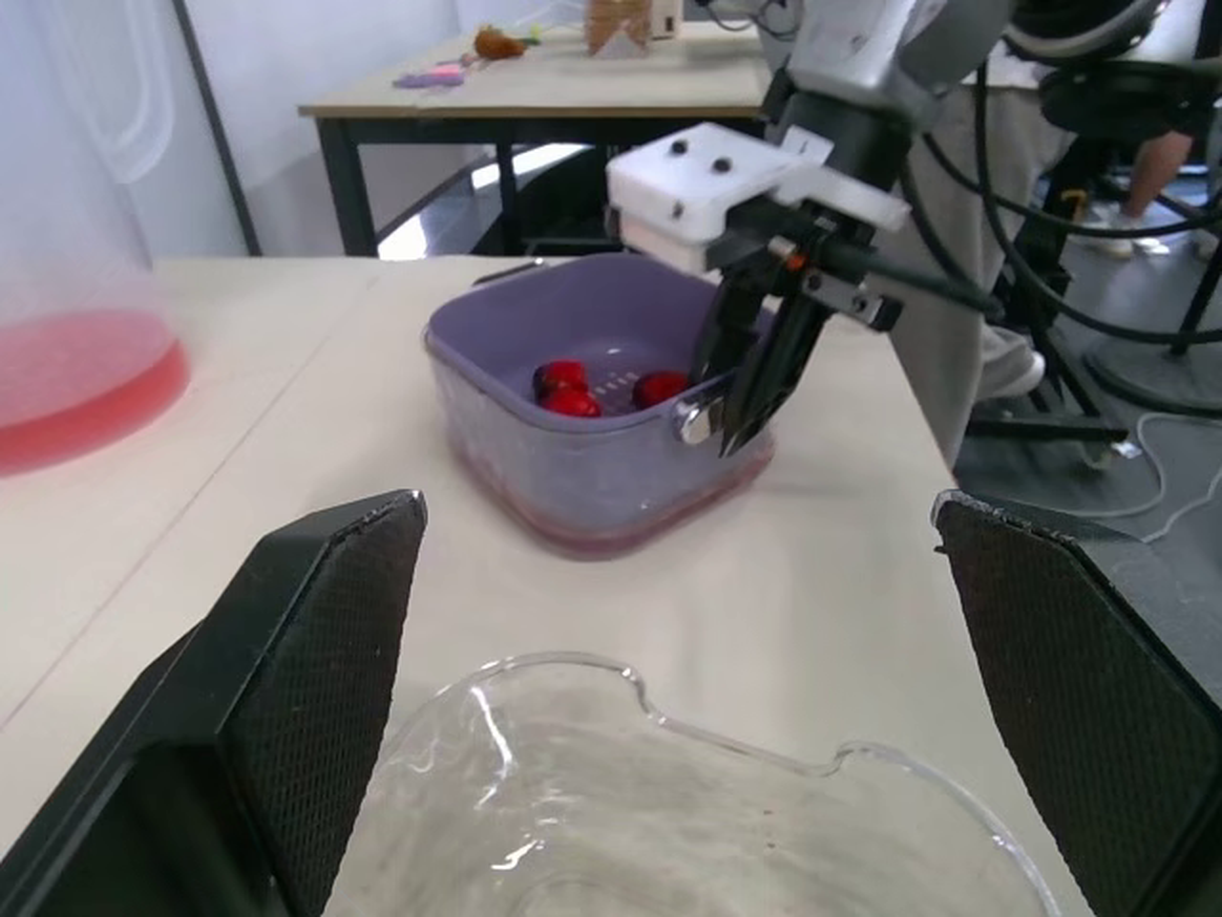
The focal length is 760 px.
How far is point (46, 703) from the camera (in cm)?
28.3
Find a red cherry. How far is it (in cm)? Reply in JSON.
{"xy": [583, 400], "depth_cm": 39.2}
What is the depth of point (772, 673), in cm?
28.7
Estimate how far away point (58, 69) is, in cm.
37.7
